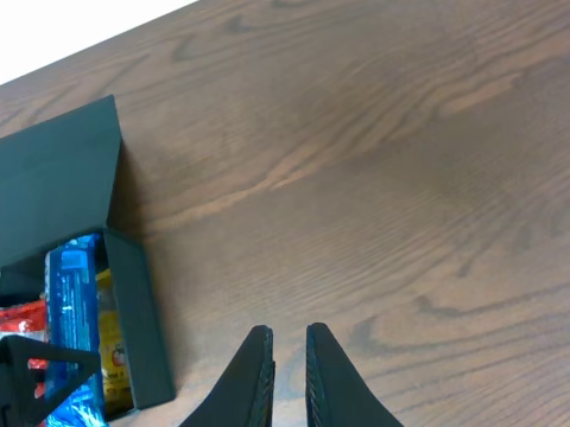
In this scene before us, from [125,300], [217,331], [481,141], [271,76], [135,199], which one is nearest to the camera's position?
[125,300]

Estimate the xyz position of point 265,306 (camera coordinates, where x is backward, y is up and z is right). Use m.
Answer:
(-0.423, -0.102, -0.021)

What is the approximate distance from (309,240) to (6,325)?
326 millimetres

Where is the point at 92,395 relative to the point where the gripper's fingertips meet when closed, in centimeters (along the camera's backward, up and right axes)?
(-22.8, -12.0, -16.2)

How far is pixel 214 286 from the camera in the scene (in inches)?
17.26

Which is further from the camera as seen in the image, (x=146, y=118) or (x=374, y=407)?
(x=146, y=118)

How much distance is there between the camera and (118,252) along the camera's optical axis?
0.402 m

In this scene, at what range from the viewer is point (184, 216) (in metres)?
0.473

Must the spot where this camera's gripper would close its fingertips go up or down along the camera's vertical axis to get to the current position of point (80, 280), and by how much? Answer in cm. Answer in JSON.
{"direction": "down", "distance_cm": 2.7}

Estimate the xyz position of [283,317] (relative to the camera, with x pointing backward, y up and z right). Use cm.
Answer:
(-41.6, -11.2, -0.2)

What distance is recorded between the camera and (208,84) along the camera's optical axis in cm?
53.4

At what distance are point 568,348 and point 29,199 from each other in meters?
0.619

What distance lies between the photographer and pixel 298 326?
411 millimetres

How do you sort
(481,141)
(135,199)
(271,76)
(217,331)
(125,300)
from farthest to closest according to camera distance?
(271,76)
(135,199)
(481,141)
(217,331)
(125,300)

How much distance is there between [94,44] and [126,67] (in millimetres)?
82

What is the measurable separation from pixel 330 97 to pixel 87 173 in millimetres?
324

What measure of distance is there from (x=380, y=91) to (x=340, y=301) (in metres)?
0.269

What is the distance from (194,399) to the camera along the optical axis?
15.82 inches

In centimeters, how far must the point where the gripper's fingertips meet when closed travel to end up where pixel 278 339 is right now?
33.0

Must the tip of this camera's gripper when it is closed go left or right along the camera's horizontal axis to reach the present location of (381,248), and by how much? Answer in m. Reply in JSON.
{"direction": "right", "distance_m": 0.107}

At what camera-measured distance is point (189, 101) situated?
530mm

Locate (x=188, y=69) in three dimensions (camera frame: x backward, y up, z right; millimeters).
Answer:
(-549, 206, -138)

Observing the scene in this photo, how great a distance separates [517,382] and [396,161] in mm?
257

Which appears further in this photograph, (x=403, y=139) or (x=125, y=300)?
(x=403, y=139)

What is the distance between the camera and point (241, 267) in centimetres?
44.1

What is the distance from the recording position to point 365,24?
0.529 metres

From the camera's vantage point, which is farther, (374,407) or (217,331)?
(217,331)
